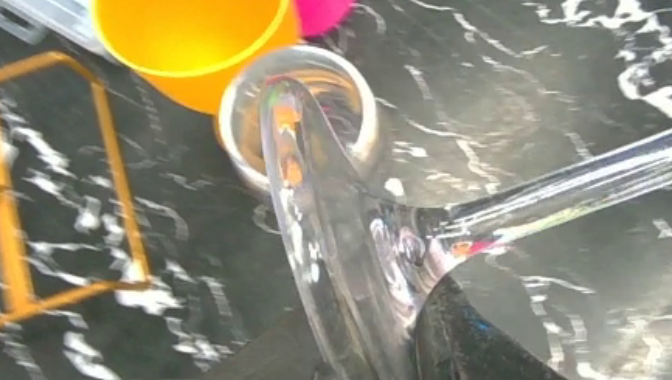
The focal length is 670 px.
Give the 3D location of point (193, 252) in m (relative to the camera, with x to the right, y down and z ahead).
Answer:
(-0.090, 0.040, 0.441)

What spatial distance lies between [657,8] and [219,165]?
313 millimetres

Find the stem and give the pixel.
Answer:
(602,168)

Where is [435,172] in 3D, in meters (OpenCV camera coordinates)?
(0.065, -0.011, 0.431)

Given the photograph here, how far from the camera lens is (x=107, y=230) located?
45.2 cm

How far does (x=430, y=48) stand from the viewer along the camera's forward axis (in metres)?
0.450

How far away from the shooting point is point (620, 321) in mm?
395

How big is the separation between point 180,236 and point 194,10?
0.156 m

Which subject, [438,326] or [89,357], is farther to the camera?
[89,357]

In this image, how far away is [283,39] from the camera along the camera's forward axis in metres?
0.294

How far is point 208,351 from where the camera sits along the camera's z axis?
42.6 cm

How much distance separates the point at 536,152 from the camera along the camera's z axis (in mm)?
425

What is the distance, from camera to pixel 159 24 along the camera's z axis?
338mm

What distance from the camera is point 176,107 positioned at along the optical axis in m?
0.465

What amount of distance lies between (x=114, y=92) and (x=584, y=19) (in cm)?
32.4

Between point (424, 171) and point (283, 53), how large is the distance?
186mm

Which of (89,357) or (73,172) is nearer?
(89,357)

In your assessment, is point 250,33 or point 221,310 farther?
point 221,310
